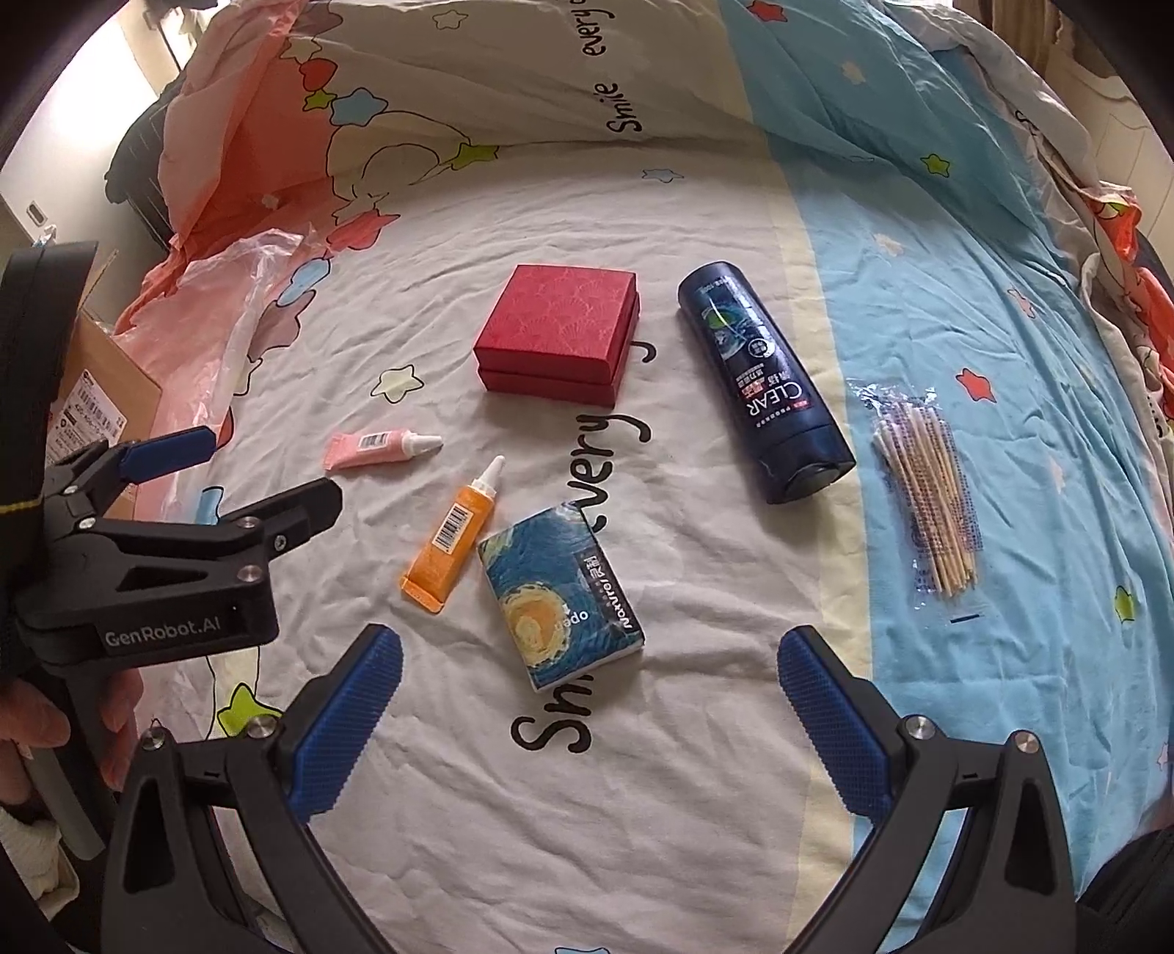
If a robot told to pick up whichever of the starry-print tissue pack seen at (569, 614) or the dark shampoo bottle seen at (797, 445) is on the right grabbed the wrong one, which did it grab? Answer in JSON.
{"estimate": "the starry-print tissue pack"}

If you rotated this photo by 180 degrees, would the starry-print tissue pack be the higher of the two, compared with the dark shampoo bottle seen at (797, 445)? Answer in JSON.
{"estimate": "yes"}

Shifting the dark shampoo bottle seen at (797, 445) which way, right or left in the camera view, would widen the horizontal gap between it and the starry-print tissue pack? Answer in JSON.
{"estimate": "right"}

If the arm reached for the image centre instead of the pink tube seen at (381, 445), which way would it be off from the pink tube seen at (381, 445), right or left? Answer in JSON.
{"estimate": "right"}

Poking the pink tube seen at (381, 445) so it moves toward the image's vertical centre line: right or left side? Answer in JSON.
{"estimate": "left"}

